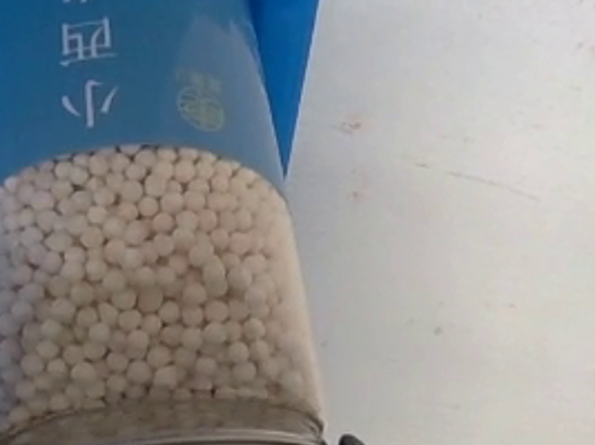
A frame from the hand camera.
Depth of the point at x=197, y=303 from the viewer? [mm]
129 millimeters.

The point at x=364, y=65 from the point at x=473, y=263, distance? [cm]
7.4 centimeters.

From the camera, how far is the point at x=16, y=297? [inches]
5.1 inches.

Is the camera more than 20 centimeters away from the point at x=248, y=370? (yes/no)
No.

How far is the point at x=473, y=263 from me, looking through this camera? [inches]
11.2 inches.

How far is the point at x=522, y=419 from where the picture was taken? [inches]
12.4 inches.

